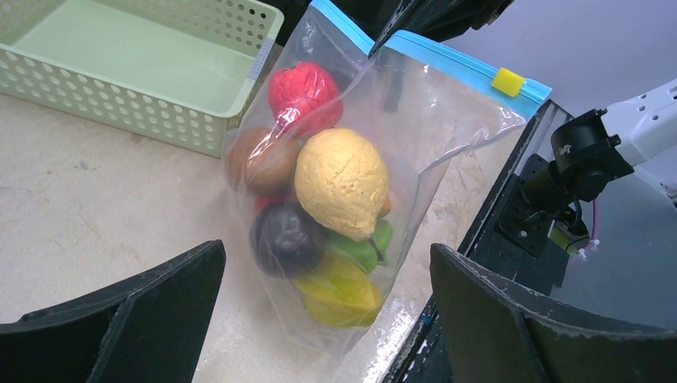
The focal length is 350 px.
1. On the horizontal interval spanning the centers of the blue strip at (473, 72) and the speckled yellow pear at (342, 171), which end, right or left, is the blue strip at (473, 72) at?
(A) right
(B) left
(A) right
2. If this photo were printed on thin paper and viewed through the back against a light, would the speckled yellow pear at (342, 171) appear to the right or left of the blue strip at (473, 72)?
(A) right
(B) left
(A) right
